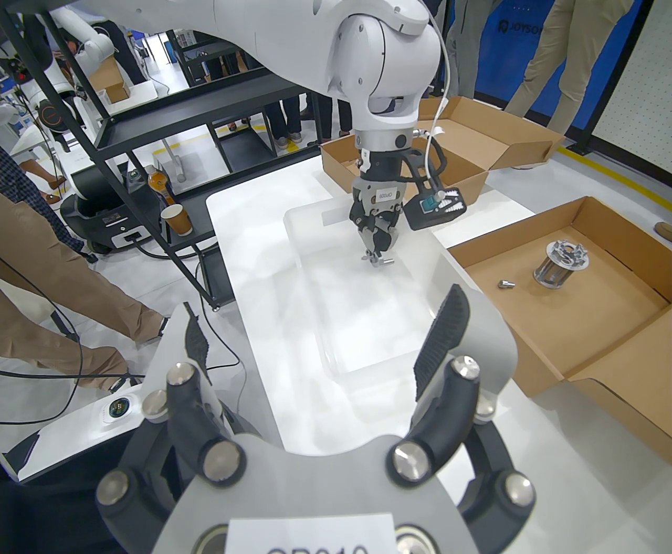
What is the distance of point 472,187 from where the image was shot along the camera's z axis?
498 millimetres

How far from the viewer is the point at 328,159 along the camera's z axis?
61.9cm

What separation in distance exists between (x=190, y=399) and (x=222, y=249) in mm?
495

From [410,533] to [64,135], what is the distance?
2030mm

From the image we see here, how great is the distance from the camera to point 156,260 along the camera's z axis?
1481 millimetres

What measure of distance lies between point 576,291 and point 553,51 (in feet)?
5.462

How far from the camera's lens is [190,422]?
0.066 meters

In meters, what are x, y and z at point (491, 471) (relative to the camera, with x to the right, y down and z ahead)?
(0.044, 0.055, 0.066)

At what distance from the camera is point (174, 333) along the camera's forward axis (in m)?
0.093

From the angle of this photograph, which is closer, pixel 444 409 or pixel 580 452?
pixel 444 409

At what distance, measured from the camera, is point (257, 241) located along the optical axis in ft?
1.724

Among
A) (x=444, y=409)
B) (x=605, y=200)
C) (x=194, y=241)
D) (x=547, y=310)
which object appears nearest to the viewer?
(x=444, y=409)

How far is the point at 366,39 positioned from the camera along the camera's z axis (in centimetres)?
22.5

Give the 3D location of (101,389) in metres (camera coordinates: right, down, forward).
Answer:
(-0.910, 0.458, 0.947)

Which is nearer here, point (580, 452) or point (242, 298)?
point (580, 452)

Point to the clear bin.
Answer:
(316, 325)

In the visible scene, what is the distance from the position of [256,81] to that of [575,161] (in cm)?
210.7

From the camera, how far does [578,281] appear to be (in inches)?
15.12
